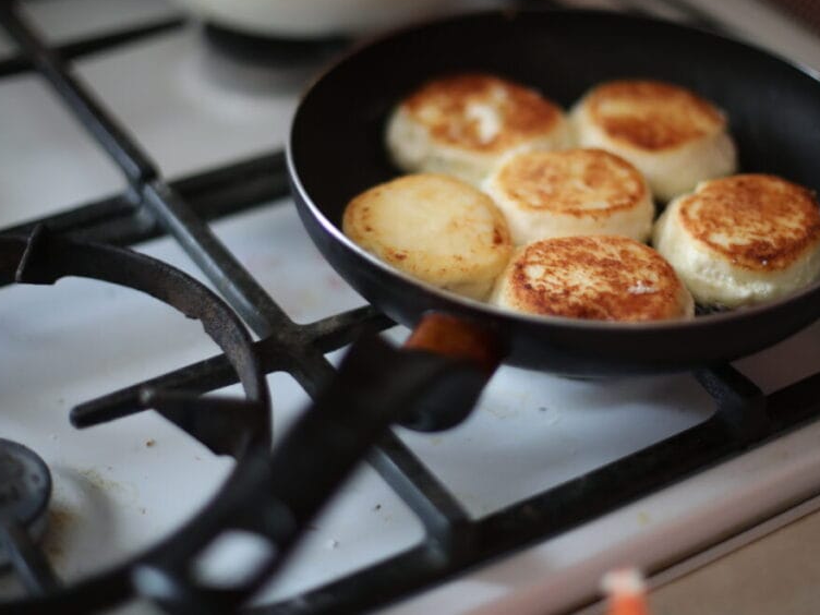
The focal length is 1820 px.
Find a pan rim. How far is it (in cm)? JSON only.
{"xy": [562, 321], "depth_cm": 62.5}
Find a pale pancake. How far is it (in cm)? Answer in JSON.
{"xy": [433, 232], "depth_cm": 71.1}
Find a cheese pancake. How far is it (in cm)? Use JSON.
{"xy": [592, 280], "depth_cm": 68.1}
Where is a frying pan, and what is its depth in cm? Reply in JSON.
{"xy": [564, 72], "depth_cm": 84.7}
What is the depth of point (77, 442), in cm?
67.8
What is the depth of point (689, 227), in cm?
71.6
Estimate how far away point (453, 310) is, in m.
0.635
